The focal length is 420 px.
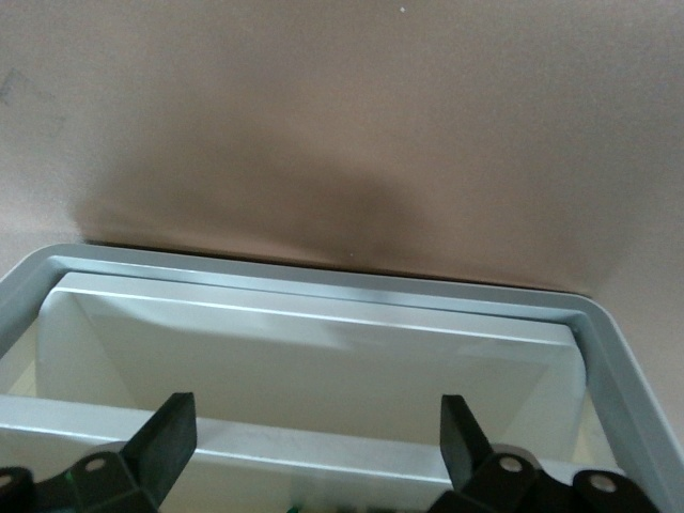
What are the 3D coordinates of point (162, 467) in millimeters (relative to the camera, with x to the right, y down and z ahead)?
(-54, 62, 123)

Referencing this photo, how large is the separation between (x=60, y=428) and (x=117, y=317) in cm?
7.3

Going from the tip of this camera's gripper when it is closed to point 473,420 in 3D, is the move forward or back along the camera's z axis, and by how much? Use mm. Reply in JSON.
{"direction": "back", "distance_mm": 34}

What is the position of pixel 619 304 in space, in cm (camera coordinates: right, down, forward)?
(13.3, 2.1, 20.0)

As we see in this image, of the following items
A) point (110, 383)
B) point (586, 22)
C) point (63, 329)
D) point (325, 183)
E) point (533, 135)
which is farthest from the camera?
point (110, 383)

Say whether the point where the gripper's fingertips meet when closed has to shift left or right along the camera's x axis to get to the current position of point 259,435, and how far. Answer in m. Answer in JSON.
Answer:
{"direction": "left", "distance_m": 0.021}

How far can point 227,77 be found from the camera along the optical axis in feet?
0.49

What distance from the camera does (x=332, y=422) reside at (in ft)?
0.87

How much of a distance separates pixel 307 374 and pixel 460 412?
0.11m

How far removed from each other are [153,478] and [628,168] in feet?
0.63

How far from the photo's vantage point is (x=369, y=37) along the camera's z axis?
0.445ft

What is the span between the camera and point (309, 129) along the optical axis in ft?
0.53

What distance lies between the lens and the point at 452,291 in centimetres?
19.7

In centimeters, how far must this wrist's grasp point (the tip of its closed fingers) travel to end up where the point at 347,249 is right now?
7.7

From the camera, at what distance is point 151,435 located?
0.12m

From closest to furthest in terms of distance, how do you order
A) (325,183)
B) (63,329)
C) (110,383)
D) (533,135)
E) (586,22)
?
1. (586,22)
2. (533,135)
3. (325,183)
4. (63,329)
5. (110,383)

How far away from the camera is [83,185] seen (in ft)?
0.63

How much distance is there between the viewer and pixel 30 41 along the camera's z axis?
0.15m

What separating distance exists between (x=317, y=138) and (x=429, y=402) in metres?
0.16

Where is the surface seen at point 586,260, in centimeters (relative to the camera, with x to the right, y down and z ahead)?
(10.8, 0.0, 18.5)

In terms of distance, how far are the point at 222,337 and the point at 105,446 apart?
77 mm

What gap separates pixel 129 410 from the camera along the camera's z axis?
0.507 feet

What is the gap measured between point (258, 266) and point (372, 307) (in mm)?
60

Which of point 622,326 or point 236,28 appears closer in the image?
point 236,28

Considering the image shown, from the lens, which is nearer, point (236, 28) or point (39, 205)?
point (236, 28)

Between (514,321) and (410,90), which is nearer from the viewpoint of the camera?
(410,90)

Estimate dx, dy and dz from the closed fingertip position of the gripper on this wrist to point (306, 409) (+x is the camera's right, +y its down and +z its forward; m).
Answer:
(-0.014, 0.031, 0.094)
